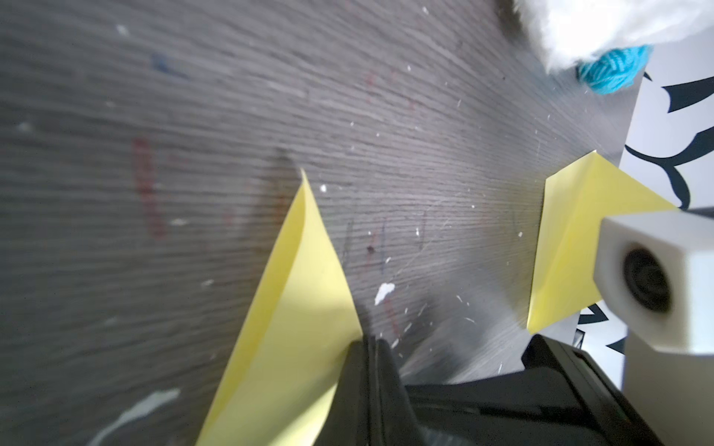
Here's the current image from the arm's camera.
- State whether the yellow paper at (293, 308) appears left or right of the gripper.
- Left, as far as I can tell.
